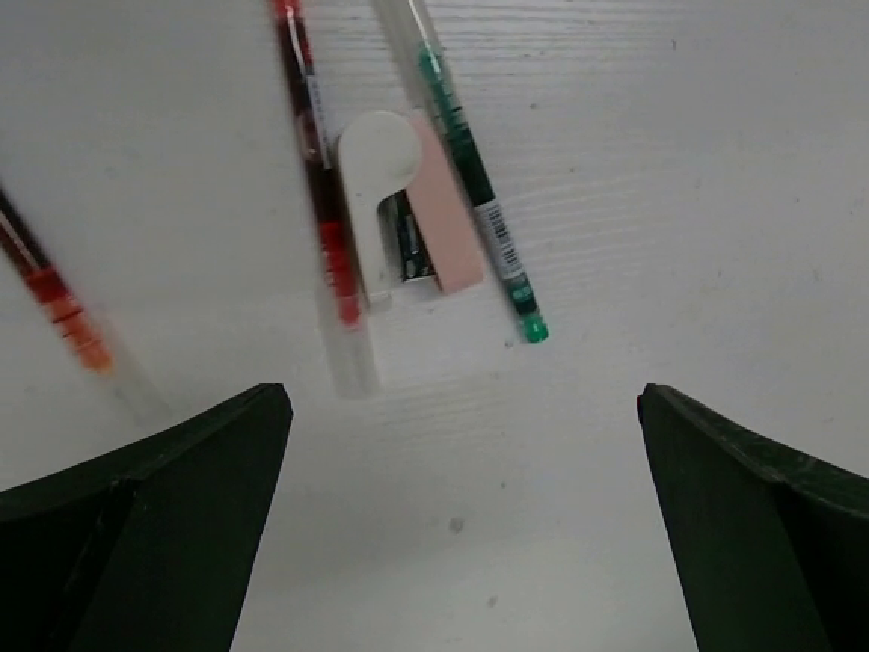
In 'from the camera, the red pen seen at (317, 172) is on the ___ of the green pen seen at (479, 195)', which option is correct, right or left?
left

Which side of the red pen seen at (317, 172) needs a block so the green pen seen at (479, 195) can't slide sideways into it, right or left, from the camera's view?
right

